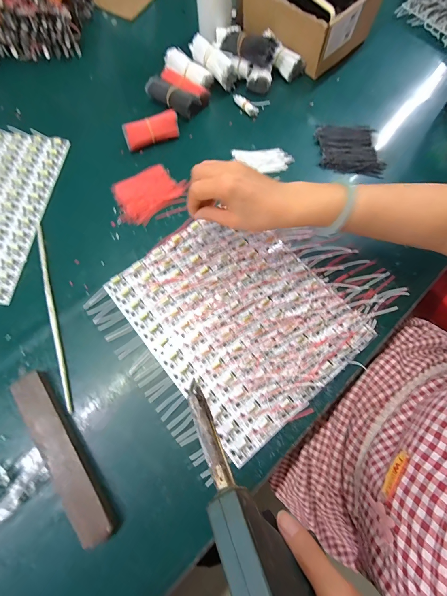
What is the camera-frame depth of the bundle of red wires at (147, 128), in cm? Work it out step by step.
Edge pixels: (124, 138), (177, 121)
True span across the view ≈ 9.2 cm
Span in the image = √((177 − 124)² + (138 − 121)²) = 56 px
Focal length ≈ 270 px
Depth = focal length × true span / span in the image = 270 × 9.2 / 56 = 44.4 cm
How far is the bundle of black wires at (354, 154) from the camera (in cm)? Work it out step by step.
Edge pixels: (319, 164), (385, 164)
True span across the view ≈ 11.1 cm
Span in the image = 385 − 319 = 66 px
Depth = focal length × true span / span in the image = 270 × 11.1 / 66 = 45.4 cm
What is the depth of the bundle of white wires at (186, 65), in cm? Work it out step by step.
Edge pixels: (165, 54), (214, 80)
True span across the view ≈ 10.0 cm
Span in the image = √((214 − 165)² + (80 − 54)²) = 55 px
Depth = focal length × true span / span in the image = 270 × 10.0 / 55 = 49.1 cm
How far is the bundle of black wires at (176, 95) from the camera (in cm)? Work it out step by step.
Edge pixels: (147, 81), (198, 112)
True span across the view ≈ 10.4 cm
Span in the image = √((198 − 147)² + (112 − 81)²) = 60 px
Depth = focal length × true span / span in the image = 270 × 10.4 / 60 = 46.8 cm
